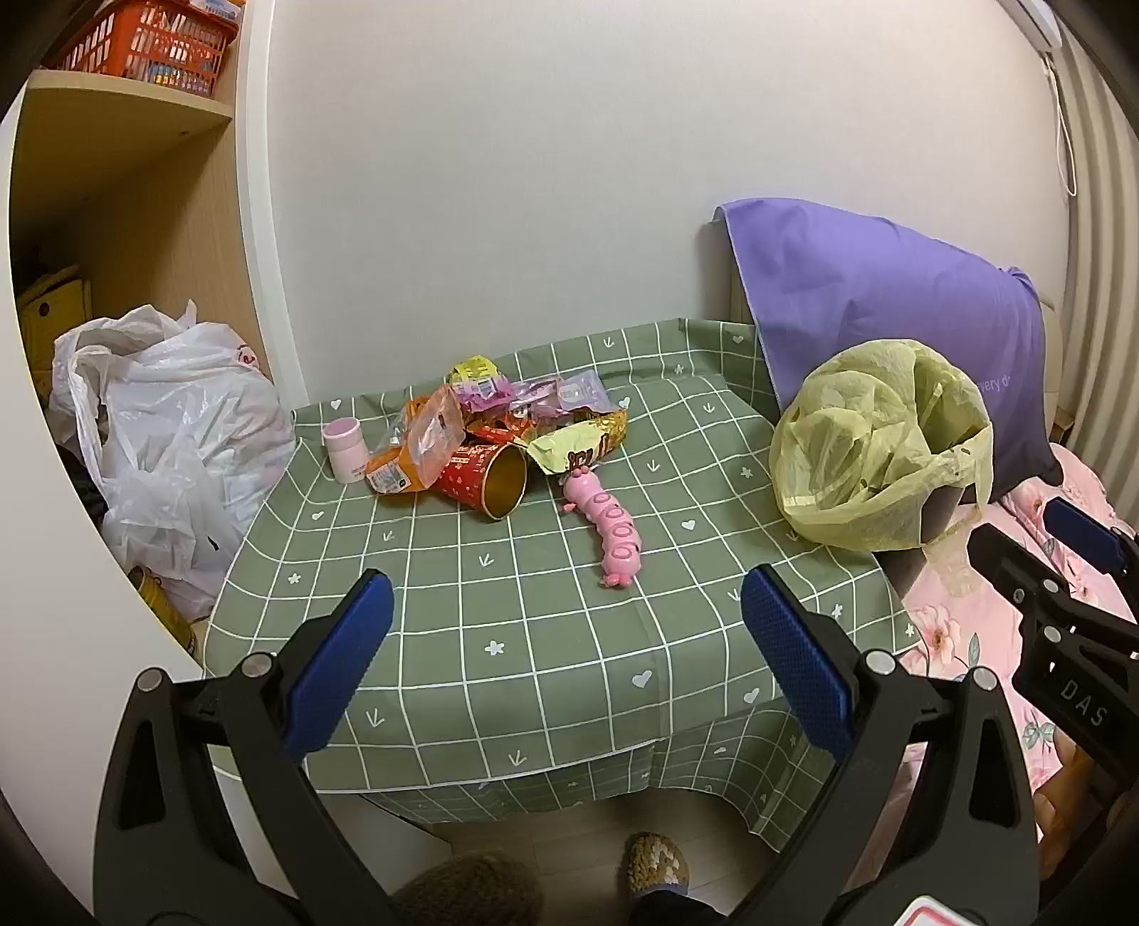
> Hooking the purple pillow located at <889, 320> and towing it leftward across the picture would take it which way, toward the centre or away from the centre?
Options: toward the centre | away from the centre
toward the centre
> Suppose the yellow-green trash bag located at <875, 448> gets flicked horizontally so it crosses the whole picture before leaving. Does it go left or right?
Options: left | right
left
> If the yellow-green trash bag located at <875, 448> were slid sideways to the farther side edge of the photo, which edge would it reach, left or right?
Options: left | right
left
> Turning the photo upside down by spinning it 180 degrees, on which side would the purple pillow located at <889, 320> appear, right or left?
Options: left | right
left
